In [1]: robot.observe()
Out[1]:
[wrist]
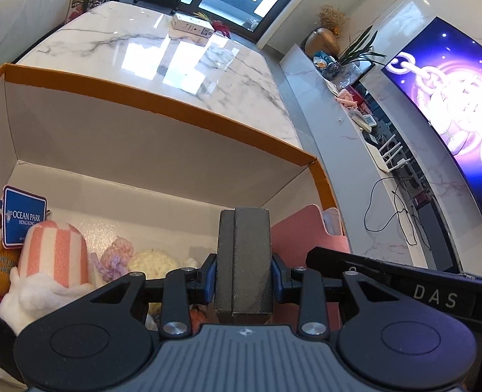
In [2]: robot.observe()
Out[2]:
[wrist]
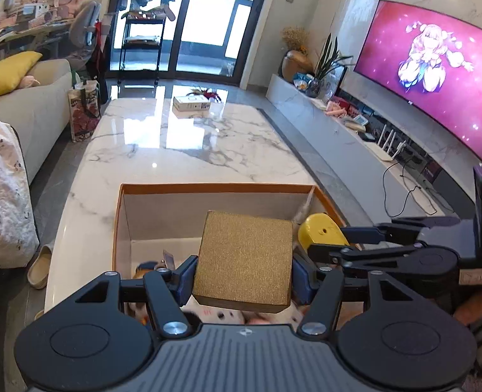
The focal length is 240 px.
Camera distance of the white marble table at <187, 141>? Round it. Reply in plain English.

The estimated depth of the white marble table at <187, 141> from the camera is 61 centimetres.

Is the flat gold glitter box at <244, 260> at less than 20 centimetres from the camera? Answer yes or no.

Yes

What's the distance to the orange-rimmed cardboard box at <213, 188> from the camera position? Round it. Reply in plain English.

Along the camera's viewing axis, the orange-rimmed cardboard box at <213, 188> is 32 centimetres out.

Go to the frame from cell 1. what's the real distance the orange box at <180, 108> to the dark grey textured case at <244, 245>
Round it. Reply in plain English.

The orange box at <180, 108> and the dark grey textured case at <244, 245> are 11 centimetres apart.

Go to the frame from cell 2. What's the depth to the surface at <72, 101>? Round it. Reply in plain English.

The scene depth at the surface at <72, 101> is 100 centimetres.

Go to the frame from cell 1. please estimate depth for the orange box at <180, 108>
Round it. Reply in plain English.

In camera coordinates, the orange box at <180, 108> has a depth of 16 centimetres.

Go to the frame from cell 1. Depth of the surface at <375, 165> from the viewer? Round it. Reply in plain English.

The surface at <375, 165> is at a depth of 108 centimetres.

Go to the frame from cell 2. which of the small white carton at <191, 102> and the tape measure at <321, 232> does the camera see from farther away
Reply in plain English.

Between the tape measure at <321, 232> and the small white carton at <191, 102>, the one that lies farther from the camera is the small white carton.

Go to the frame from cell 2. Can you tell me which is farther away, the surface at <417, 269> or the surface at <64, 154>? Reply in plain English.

Given the surface at <417, 269> and the surface at <64, 154>, the farther one from the lens is the surface at <64, 154>.

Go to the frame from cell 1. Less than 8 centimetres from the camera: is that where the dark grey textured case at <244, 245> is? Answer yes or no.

No

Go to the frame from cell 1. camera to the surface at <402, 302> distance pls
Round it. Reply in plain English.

The surface at <402, 302> lies at roughly 6 centimetres from the camera.

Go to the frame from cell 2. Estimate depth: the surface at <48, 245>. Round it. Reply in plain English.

Looking through the camera, the surface at <48, 245> is about 58 centimetres away.

